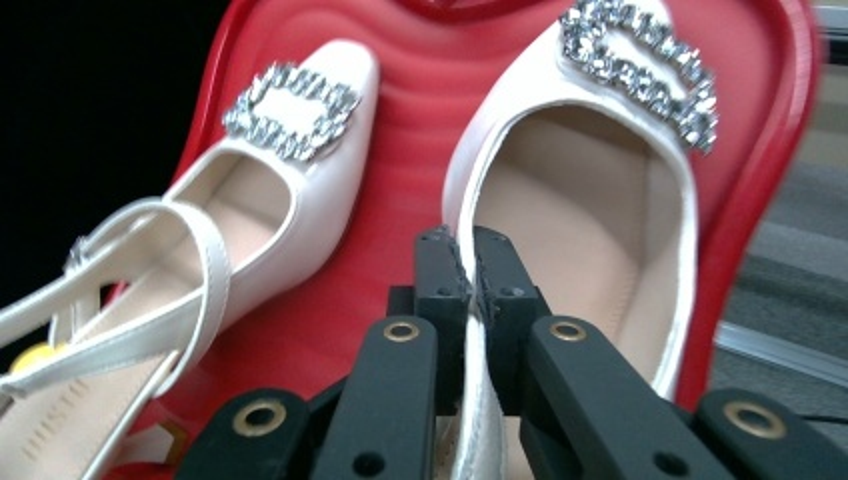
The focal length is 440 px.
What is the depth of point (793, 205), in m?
1.505
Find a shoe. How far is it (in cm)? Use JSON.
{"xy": [261, 199], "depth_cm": 20.4}
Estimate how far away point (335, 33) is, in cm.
22.9
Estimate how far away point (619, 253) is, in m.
0.153
